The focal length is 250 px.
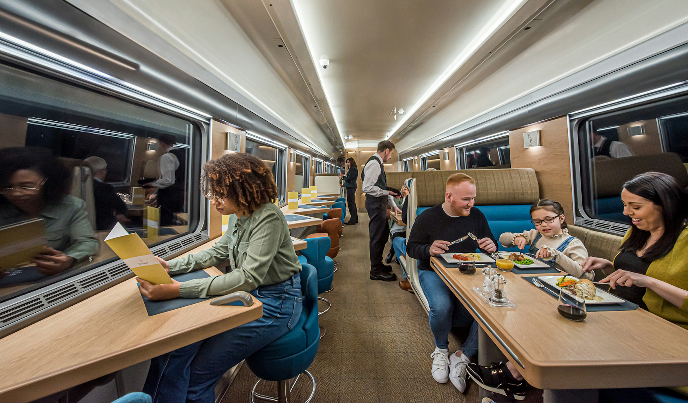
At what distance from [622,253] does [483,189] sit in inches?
56.1

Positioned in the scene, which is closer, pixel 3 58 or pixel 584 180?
pixel 3 58

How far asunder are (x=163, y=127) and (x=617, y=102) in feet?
13.1

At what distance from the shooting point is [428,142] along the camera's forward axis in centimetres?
700

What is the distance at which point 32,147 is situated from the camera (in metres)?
1.18

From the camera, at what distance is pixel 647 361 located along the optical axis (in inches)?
31.3

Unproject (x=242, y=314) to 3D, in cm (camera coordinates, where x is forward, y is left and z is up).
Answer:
(105, 43, -48)

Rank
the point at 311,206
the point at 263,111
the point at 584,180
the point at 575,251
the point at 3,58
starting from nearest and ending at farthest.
the point at 3,58 < the point at 575,251 < the point at 584,180 < the point at 263,111 < the point at 311,206

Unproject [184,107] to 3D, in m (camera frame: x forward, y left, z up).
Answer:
(2.01, 1.28, 0.76)

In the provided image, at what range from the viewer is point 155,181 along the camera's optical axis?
2090 millimetres

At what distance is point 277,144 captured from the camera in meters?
4.45

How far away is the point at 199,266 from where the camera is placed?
1.57 meters

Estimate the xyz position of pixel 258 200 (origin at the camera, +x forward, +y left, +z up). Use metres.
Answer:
(1.46, 0.50, 0.01)

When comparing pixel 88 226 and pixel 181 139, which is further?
pixel 181 139

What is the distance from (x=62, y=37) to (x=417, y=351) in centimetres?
292

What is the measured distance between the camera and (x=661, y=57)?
70.5 inches

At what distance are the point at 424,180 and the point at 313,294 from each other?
196 centimetres

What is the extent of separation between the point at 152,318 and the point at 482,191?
3.06 m

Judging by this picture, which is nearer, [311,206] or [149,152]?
[149,152]

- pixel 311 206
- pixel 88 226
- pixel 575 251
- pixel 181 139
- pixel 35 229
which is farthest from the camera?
pixel 311 206

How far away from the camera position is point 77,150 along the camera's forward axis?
1.41 meters

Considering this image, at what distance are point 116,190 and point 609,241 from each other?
12.9ft

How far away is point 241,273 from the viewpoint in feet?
4.10
